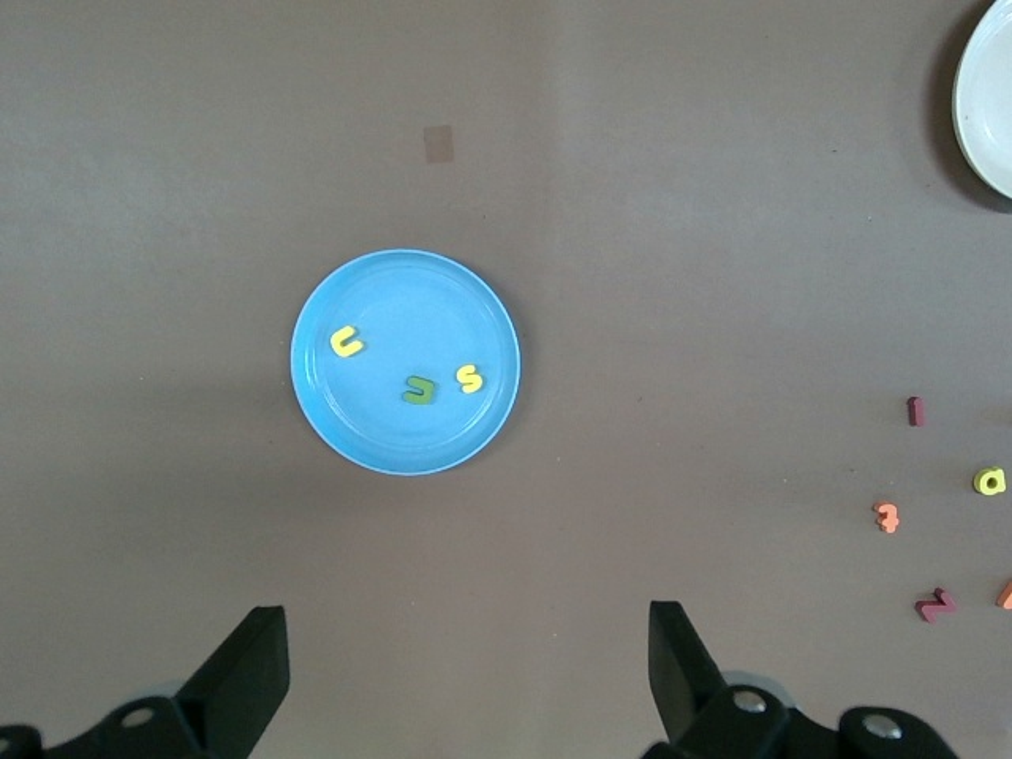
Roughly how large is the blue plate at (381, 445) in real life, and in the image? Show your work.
Physical size ~ 19.9 cm
Edge pixels: (291, 362), (521, 362)
Size in pixels = 521 - 291 = 230 px
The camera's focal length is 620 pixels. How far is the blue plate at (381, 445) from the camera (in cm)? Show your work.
Distance from the camera = focal length * physical size / size in pixels = 620 * 19.9 / 230 = 53.6 cm
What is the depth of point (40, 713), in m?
0.611
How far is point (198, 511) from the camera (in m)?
0.576
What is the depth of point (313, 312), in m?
0.526
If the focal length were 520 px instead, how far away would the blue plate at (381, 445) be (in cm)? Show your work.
Distance from the camera = focal length * physical size / size in pixels = 520 * 19.9 / 230 = 45.0 cm
